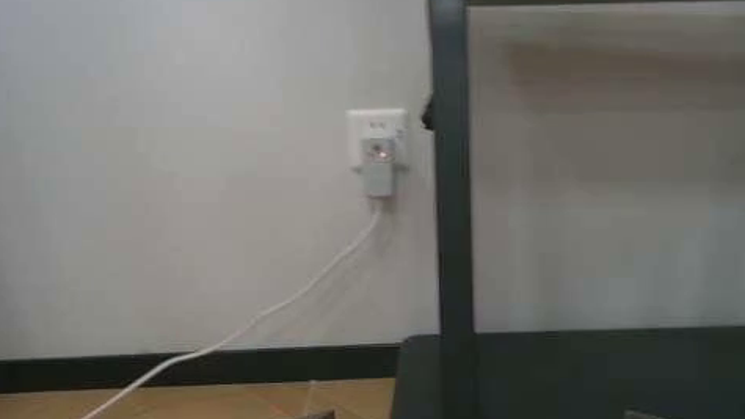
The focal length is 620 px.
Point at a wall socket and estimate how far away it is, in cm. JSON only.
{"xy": [366, 124], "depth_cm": 89.1}
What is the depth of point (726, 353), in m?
0.907
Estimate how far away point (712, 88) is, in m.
0.903
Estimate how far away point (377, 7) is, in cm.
84.3
